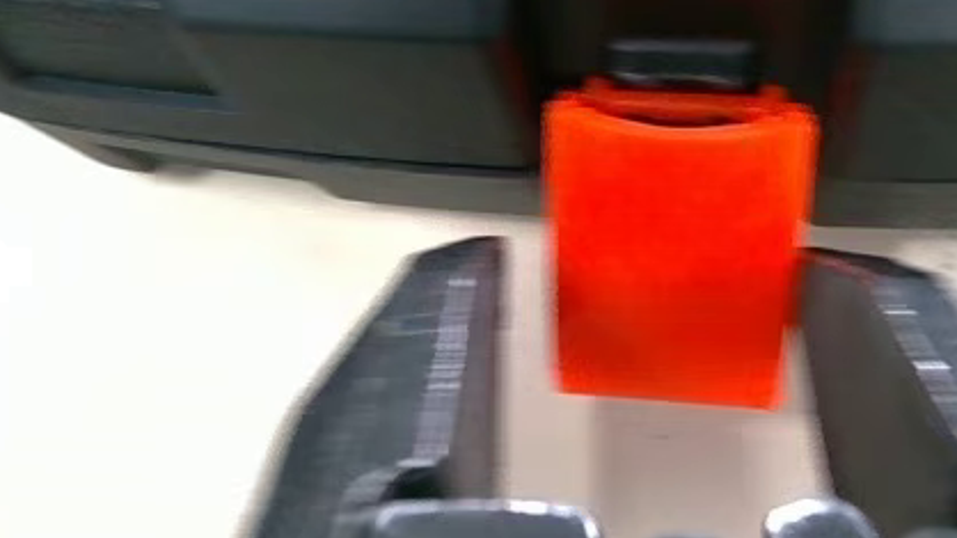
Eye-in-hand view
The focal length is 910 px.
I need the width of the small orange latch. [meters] about 0.029 meters
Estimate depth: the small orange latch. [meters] about 0.107 meters
